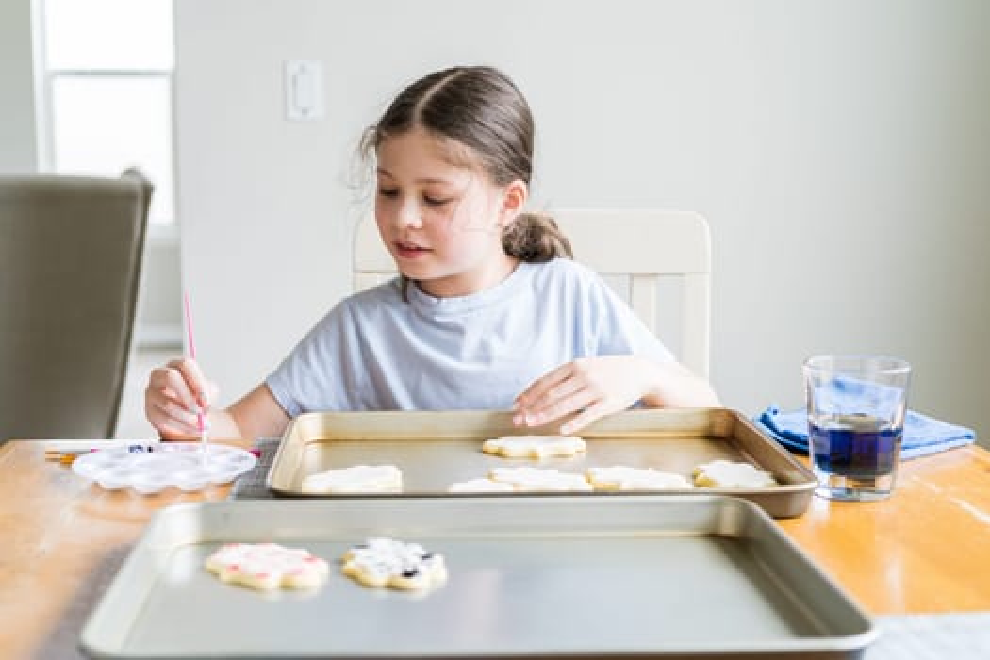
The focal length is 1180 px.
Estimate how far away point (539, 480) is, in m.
1.028
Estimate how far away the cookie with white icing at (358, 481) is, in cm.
101.8
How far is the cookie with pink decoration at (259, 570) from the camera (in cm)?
77.5
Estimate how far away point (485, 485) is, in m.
0.986
